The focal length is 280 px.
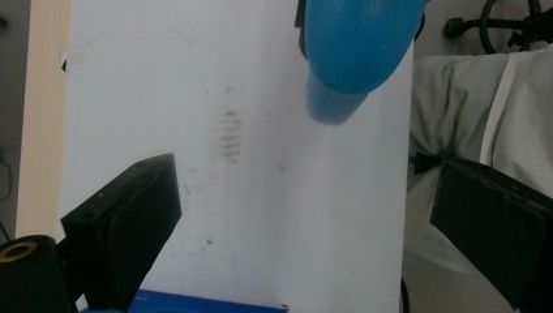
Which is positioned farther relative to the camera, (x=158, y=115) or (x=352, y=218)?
(x=158, y=115)

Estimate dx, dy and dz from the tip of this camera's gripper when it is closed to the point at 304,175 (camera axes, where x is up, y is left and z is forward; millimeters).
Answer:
(-17, -27, 267)

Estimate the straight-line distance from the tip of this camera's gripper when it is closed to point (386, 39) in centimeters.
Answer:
6.8

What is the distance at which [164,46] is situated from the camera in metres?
0.410

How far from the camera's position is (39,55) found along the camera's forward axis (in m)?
0.459

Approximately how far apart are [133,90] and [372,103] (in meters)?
0.340

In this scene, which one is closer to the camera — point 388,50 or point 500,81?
point 388,50

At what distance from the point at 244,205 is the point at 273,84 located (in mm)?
171

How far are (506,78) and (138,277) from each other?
54.0 centimetres

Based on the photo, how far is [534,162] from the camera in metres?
0.379

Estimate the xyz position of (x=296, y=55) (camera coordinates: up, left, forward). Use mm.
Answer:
(138, -27, 386)

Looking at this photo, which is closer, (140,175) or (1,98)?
(140,175)

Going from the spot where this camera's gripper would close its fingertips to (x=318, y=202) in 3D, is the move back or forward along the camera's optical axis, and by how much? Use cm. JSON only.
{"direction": "forward", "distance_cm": 26.3}

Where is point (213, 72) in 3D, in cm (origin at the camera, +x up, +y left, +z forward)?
(11.9, 9.0, 40.0)

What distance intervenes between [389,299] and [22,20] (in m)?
1.740

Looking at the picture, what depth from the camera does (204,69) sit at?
0.402 metres

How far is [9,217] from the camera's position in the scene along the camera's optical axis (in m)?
1.226

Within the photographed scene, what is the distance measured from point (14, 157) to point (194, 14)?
133.9cm

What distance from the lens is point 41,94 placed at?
0.456 metres

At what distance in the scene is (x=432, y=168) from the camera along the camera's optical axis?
20.95 inches

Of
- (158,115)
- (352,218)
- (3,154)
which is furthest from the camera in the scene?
(3,154)

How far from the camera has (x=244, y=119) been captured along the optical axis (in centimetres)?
39.2

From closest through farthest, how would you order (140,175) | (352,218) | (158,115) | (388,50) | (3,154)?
(140,175), (388,50), (352,218), (158,115), (3,154)

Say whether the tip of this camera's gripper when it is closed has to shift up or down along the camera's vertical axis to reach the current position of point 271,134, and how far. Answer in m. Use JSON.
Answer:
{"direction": "up", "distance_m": 0.037}

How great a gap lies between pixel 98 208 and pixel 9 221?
5.376 feet

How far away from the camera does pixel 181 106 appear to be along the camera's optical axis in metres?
0.405

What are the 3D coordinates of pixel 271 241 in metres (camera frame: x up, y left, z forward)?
(-0.115, 0.007, 0.384)
